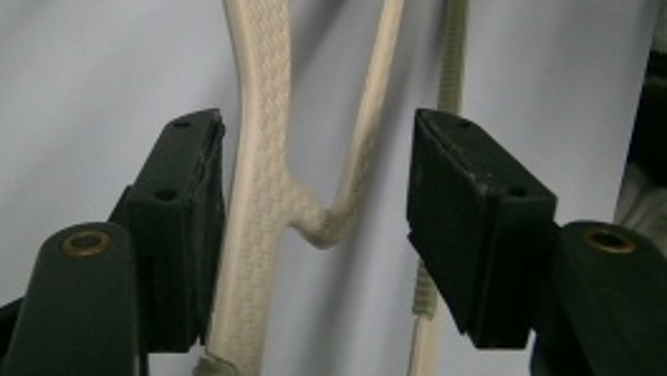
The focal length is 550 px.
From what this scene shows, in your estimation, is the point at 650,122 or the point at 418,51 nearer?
the point at 418,51

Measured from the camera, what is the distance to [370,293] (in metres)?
0.180

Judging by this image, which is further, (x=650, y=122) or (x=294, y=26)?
(x=650, y=122)

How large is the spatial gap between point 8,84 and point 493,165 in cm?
13.2

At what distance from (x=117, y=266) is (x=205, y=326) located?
2.2 centimetres

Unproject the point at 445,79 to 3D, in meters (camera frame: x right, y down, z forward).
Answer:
(0.041, -0.040, 0.204)

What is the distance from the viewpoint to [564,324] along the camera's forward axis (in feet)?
0.249

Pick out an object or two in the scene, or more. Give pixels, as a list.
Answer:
- hanger (258, 157)

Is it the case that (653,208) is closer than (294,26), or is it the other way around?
(294,26)

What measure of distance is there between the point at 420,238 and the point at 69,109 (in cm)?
10.7

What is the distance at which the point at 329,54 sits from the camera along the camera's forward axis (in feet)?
0.639

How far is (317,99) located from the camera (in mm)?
188

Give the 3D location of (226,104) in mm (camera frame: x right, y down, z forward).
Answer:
(-35, -27, 173)

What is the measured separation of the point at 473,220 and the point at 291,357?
0.097 meters

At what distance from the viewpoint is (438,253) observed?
0.327 feet

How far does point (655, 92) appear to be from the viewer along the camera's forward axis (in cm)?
35.9

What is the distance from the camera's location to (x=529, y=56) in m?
0.241

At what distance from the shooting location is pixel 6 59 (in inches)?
5.79
